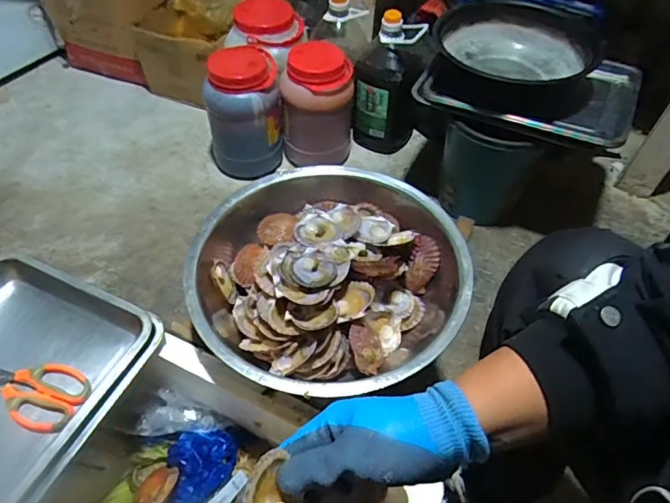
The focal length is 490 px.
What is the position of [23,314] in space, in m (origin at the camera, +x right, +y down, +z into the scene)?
(-0.442, 0.090, 0.688)

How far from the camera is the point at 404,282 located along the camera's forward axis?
2.403ft

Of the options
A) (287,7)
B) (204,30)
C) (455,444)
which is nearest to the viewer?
(455,444)

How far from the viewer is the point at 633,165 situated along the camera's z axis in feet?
4.266

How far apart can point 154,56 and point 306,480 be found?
135.0 centimetres

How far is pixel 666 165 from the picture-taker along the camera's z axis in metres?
1.275

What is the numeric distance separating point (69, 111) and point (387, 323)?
1295mm

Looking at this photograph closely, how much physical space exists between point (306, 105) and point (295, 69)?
0.093 m

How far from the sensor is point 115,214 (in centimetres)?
121.2

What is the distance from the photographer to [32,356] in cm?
64.9

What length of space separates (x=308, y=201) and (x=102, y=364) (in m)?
0.394

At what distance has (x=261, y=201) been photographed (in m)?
0.785

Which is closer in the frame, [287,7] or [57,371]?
[57,371]

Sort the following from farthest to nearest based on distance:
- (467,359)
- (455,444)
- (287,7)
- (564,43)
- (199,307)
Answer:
1. (287,7)
2. (564,43)
3. (467,359)
4. (199,307)
5. (455,444)

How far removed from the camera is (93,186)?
127.0 centimetres

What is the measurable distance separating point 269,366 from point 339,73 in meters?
0.782

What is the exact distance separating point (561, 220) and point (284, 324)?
0.873m

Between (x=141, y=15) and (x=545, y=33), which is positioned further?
(x=141, y=15)

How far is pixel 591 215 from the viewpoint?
122.8 cm

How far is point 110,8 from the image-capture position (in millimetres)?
1429

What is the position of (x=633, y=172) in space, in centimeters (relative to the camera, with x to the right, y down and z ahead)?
(78.5, -20.6, 130.1)

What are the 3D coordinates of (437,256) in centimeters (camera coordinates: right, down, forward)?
(15.3, 0.8, 72.9)

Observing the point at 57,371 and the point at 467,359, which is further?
the point at 467,359
